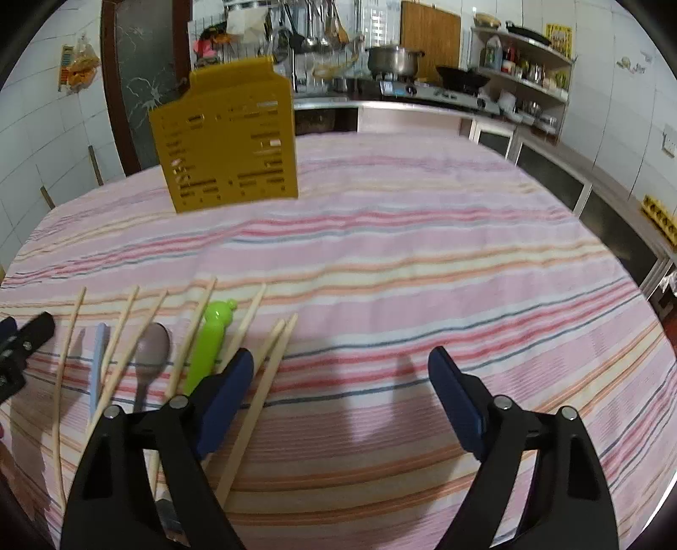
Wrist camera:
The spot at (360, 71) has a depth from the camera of 45.9 inches.
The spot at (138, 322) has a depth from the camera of 6.1 inches.
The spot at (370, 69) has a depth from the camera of 37.7 inches.
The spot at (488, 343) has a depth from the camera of 5.7 inches.
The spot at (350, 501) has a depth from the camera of 3.4 inches.
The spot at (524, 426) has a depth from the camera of 2.1 inches.
